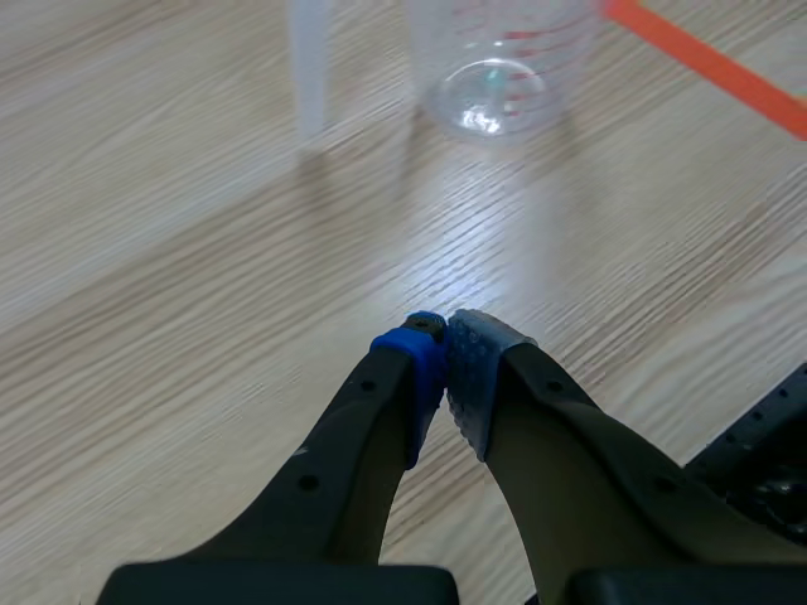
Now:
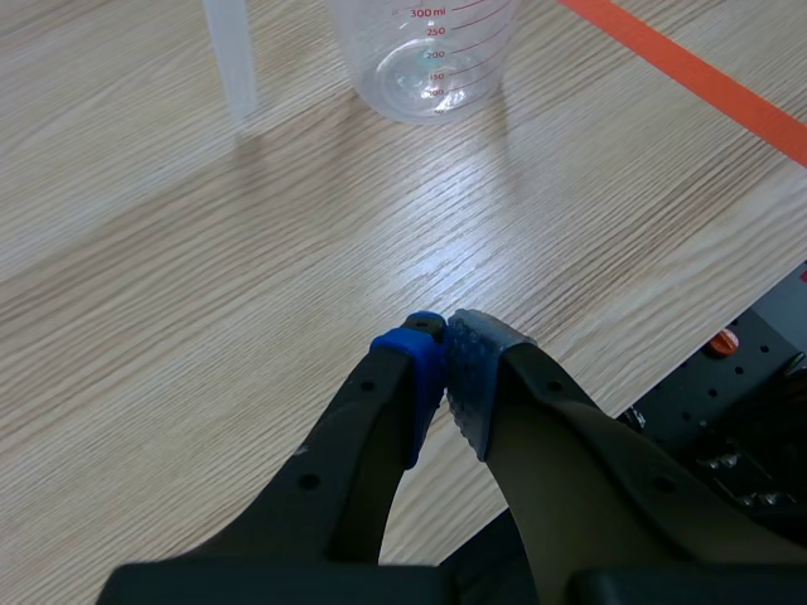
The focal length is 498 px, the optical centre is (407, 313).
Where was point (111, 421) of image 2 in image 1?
[183, 441]
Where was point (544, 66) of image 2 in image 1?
[608, 87]
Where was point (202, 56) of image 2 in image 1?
[261, 72]
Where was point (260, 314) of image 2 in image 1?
[332, 334]
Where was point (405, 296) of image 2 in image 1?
hidden
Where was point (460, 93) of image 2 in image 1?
[526, 114]
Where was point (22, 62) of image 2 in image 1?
[82, 77]
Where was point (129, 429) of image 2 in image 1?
[202, 449]
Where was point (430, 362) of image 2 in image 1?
on the gripper
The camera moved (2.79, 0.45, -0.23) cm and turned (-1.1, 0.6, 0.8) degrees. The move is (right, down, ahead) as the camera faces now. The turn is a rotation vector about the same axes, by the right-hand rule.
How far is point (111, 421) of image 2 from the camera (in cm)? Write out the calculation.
Match in image 1: (183, 441)
Lens distortion: small
Corrected for the turn = (183, 441) rotated by (1.1, -0.6, -0.8) degrees = (180, 435)
Disparity in x = 180 - 111 = 69 px
Pixels from centre = 180 - 407 = -227 px
Depth = (focal length * move right - pixels from centre * move ahead) / disparity = (498 * 2.79 - (-227) * (-0.23)) / 69 = (1389.42 - 52.21) / 69 = 1337.21 / 69 = 19.4 cm
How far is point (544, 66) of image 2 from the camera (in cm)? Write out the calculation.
Match in image 1: (608, 87)
Lens distortion: small
Corrected for the turn = (608, 87) rotated by (1.1, -0.6, -0.8) degrees = (600, 74)
Disparity in x = 600 - 544 = 56 px
Pixels from centre = 600 - 407 = 193 px
Depth = (focal length * move right - pixels from centre * move ahead) / disparity = (498 * 2.79 - 193 * (-0.23)) / 56 = (1389.42 - (-44.39)) / 56 = 1433.81 / 56 = 25.6 cm
